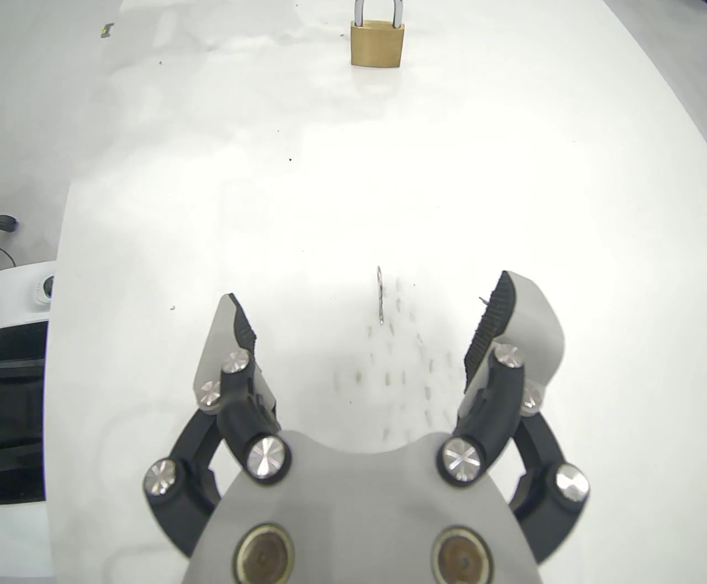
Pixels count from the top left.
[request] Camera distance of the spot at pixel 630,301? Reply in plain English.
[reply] The distance from the camera to the spot at pixel 630,301 comes out to 173 millimetres.
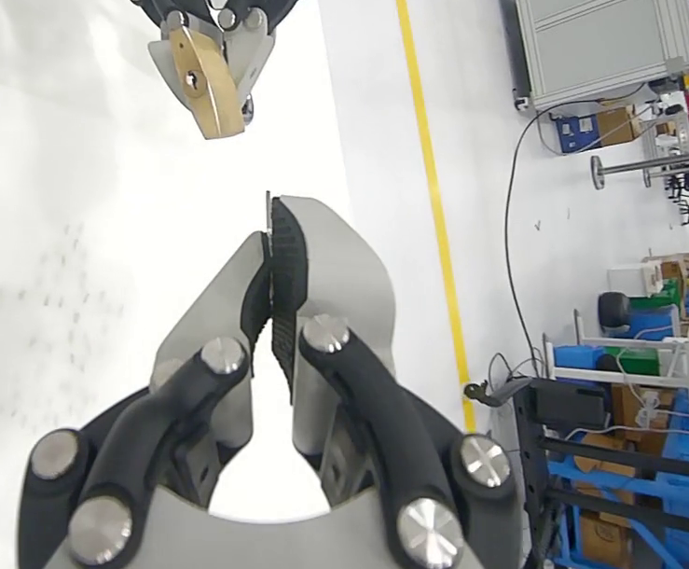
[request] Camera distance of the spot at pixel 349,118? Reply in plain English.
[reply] The distance from the camera to the spot at pixel 349,118 comes out to 1719 millimetres.
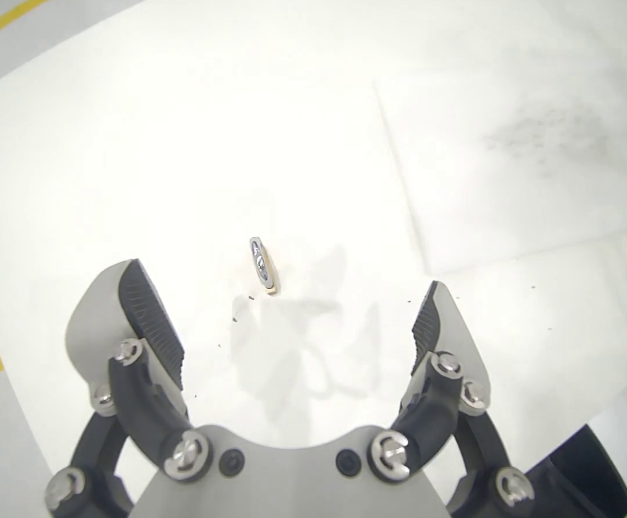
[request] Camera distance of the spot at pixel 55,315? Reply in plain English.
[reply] The distance from the camera to the spot at pixel 55,315 comes out to 232 millimetres.
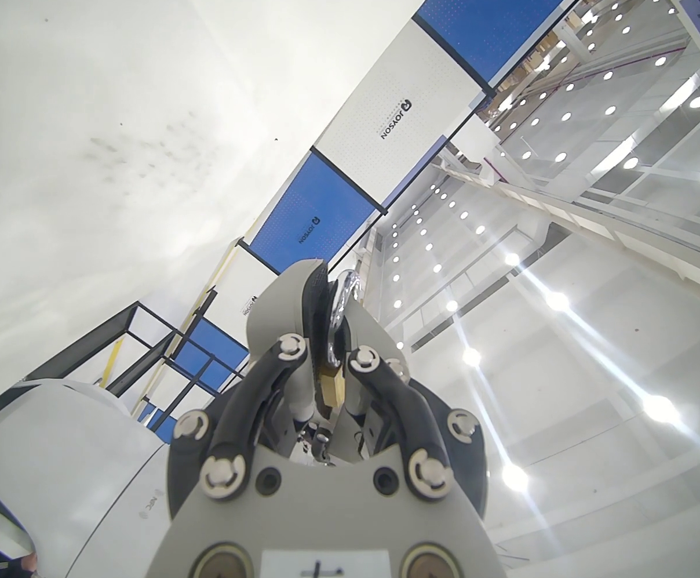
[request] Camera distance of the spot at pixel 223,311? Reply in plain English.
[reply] The distance from the camera to the spot at pixel 223,311 comes out to 4969 millimetres.
